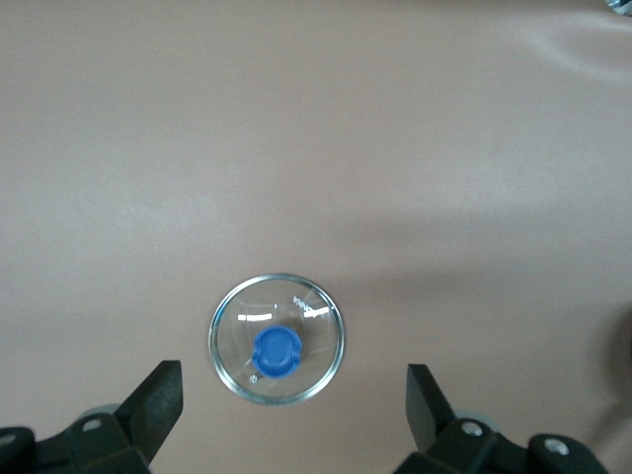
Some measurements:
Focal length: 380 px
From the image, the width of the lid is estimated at 6.8 inches.
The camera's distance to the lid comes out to 17.6 inches.
